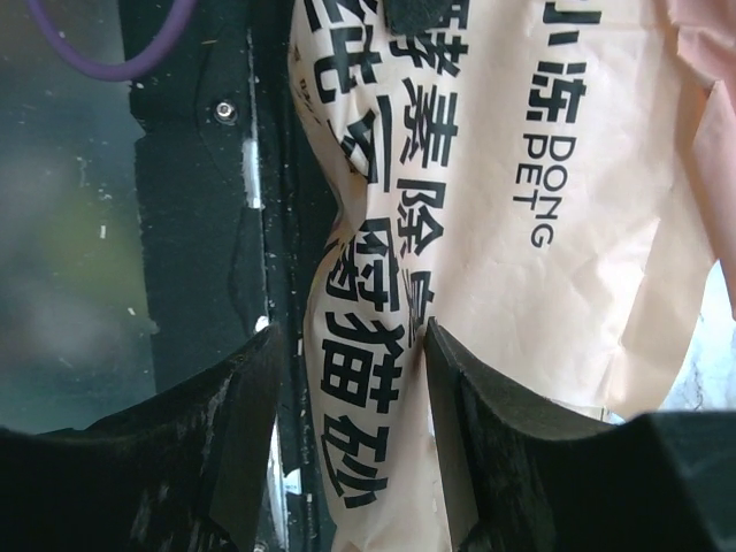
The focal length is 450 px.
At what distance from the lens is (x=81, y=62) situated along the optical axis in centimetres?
22.4

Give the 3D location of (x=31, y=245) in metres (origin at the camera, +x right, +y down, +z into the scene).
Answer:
(-0.175, -0.017, 0.230)

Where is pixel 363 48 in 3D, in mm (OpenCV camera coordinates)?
(-2, -64, 125)

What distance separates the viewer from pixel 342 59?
0.12m

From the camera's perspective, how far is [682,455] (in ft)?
0.11

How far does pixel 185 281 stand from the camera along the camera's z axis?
23.9 cm

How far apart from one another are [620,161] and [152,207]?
21.8cm

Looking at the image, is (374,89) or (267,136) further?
(267,136)

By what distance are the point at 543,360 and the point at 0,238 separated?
26.8cm

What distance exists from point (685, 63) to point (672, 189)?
45 mm

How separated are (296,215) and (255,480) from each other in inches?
6.21

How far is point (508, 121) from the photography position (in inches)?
6.15

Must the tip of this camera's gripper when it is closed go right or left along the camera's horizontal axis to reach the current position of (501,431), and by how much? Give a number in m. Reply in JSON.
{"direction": "right", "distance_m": 0.026}

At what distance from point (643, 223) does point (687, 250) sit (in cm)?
2.1

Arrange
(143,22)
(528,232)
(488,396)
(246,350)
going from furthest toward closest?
1. (143,22)
2. (528,232)
3. (246,350)
4. (488,396)

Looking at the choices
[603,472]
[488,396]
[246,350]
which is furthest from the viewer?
[246,350]

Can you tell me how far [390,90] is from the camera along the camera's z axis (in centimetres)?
13.1

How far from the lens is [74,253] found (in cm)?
23.2

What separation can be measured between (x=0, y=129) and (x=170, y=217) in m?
0.09

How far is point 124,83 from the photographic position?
227mm

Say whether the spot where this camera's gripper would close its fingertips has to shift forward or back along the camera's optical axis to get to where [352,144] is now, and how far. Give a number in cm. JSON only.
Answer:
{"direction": "back", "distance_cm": 1.9}

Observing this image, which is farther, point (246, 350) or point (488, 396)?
point (246, 350)

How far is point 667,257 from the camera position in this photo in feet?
0.59

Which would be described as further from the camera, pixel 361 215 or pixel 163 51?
pixel 163 51

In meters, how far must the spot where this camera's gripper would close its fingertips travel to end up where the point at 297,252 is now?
0.11

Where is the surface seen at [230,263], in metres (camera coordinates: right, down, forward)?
(-0.075, -0.008, 0.240)

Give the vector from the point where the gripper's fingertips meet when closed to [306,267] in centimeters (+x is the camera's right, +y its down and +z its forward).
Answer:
(-2.9, -2.6, 9.8)
